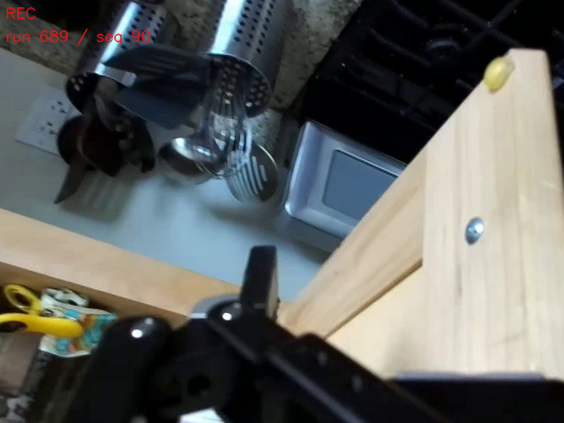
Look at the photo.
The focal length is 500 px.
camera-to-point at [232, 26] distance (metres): 0.66
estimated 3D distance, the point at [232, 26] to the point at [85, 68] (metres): 0.22
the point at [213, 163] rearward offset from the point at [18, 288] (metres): 0.27
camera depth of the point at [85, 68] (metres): 0.72
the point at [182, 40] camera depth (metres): 0.85
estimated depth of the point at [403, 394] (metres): 0.08
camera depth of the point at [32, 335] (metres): 0.52
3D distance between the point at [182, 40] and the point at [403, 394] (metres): 0.85
